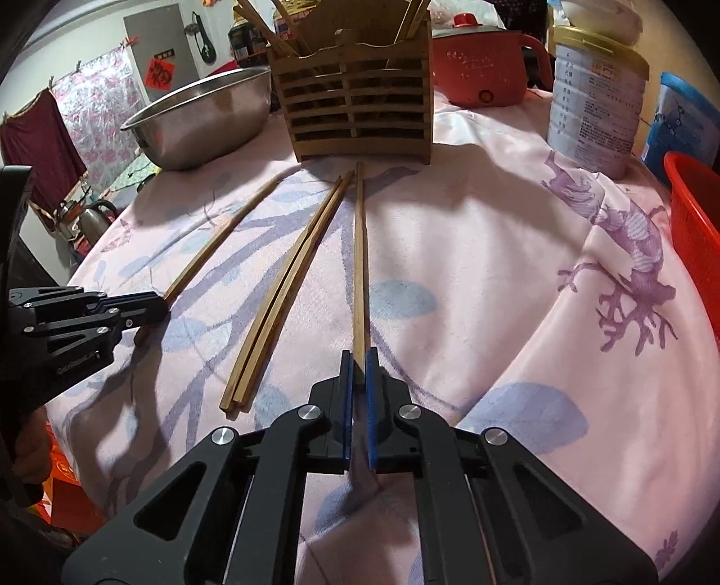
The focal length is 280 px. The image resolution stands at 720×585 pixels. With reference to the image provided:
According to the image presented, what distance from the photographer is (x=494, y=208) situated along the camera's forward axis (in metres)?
0.186

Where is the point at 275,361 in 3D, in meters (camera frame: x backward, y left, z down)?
(-0.135, 0.044, 0.038)

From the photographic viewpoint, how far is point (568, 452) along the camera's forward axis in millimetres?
82

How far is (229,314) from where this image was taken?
0.518 feet

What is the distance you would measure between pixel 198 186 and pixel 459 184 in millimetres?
302

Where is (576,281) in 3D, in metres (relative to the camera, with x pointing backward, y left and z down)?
(-0.137, -0.137, -0.004)

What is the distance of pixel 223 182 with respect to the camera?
27.8cm

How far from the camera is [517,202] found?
0.189m

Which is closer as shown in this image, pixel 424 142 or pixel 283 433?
pixel 283 433

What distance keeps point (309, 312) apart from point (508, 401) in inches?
4.43

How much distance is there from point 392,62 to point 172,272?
25.1 centimetres

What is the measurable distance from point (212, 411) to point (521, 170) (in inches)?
12.29

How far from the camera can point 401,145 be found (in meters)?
0.230

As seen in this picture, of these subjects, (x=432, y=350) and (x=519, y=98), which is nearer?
(x=432, y=350)

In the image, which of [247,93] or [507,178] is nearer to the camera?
[507,178]

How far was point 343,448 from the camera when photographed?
0.223 ft

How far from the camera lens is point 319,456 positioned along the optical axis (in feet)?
0.211
